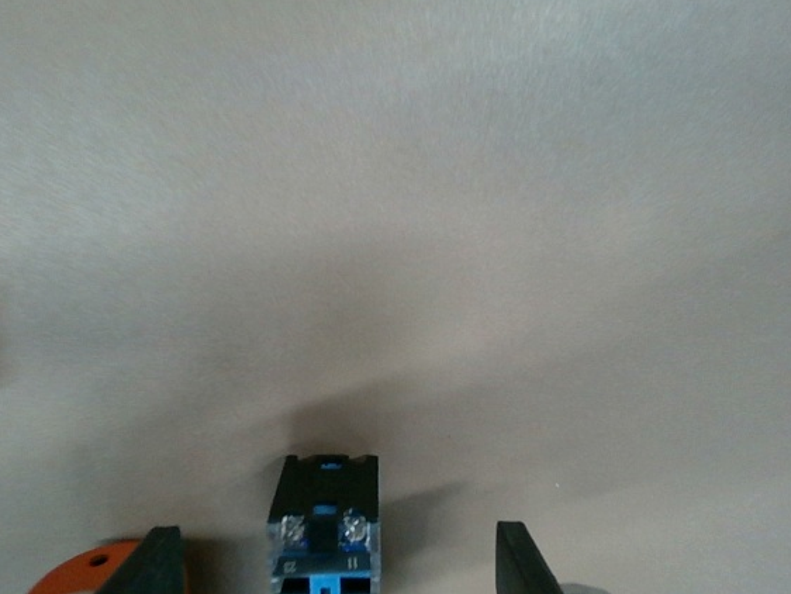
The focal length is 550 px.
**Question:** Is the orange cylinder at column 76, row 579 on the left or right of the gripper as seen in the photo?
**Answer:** Looks like left.

